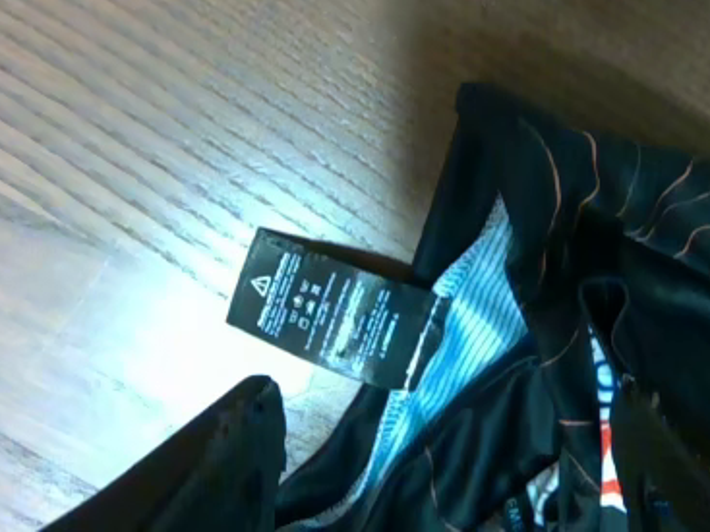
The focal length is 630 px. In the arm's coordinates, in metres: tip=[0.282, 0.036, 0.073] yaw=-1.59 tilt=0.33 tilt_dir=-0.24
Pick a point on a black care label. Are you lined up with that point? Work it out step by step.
Black care label: pixel (333, 310)
Where the gripper would land: (424, 266)
Offset right in the picture: about -0.026 m
Offset up in the picture: about -0.012 m
Picture right, in the arm's axes = (cos(yaw), sin(yaw)) = (cos(-1.59), sin(-1.59)) = (-0.019, -1.000)
Picture up, in the arm's axes = (-sin(yaw), cos(yaw)) = (1.000, -0.019)
Move = offset right * picture right + offset up * picture up = -0.026 * (-0.019, -1.000) + (-0.012) * (1.000, -0.019) = (-0.012, 0.026) m
New position = tip + move = (0.282, 0.036) + (-0.012, 0.026) = (0.270, 0.062) m
Distance to move = sqrt((-0.012)^2 + 0.026^2) = 0.029 m
Lined up (within 0.02 m)? 0.029 >= 0.02, so no
